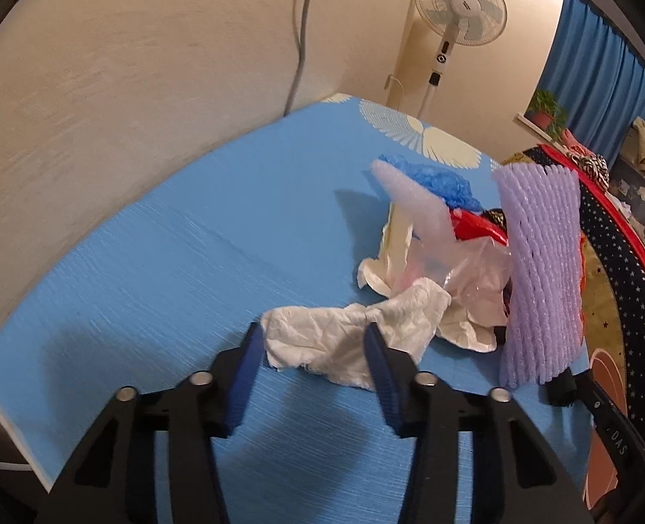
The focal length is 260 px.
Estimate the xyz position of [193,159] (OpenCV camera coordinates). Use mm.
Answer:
(-129, -103, 228)

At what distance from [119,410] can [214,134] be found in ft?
0.863

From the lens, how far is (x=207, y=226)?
0.173 m

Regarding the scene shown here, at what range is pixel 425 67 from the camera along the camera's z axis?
108.7 centimetres

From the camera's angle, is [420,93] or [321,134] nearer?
[321,134]

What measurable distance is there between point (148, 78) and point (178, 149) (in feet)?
0.268

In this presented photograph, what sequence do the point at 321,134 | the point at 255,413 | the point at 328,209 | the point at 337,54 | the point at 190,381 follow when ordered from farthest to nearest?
the point at 337,54
the point at 321,134
the point at 328,209
the point at 255,413
the point at 190,381

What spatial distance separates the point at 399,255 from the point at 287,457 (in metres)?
0.131

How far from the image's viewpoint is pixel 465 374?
0.142 m

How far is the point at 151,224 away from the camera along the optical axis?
16.0 cm

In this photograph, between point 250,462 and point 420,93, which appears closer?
point 250,462

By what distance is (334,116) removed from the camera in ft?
1.265

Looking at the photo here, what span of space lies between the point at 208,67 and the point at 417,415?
0.277 m

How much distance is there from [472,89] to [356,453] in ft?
5.400

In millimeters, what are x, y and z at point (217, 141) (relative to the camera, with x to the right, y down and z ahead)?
(-113, -131, 251)

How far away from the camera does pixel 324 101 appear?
1.443 ft

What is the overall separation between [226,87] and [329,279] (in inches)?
8.52

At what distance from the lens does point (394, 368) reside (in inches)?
3.36

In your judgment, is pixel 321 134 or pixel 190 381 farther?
pixel 321 134

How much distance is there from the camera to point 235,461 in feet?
0.293

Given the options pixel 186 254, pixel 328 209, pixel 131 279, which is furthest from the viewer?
pixel 328 209

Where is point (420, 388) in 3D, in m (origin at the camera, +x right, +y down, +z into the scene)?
(0.031, 0.039, 0.072)

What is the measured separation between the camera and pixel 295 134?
0.988 ft
